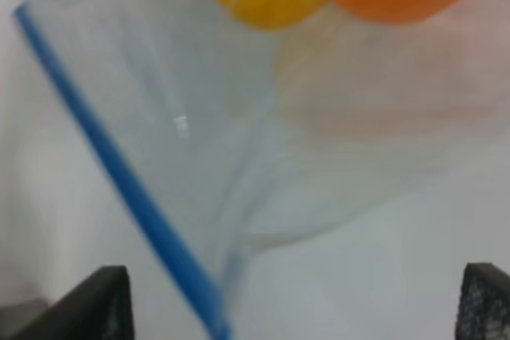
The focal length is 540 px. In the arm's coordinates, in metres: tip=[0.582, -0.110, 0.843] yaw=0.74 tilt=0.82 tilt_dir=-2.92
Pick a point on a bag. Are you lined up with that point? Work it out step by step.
Bag: pixel (242, 139)
Spot straight below the gripper: (500, 239)
Offset right in the picture: about -0.144 m
Offset up in the picture: about 0.041 m
Picture right, in the arm's axes = (cos(yaw), sin(yaw)) = (cos(0.74), sin(0.74)) = (0.738, 0.674)
Picture up, in the arm's axes = (-sin(yaw), cos(yaw)) = (-0.674, 0.738)
Move = offset right * picture right + offset up * picture up = -0.144 * (0.738, 0.674) + 0.041 * (-0.674, 0.738) = (-0.134, -0.067) m
Target = tip + move = (0.582, -0.110) + (-0.134, -0.067) = (0.448, -0.177) m
Length of the move = sqrt((-0.134)^2 + (-0.067)^2) = 0.150 m
Lined up (within 0.02 m)? 0.150 >= 0.02, so no
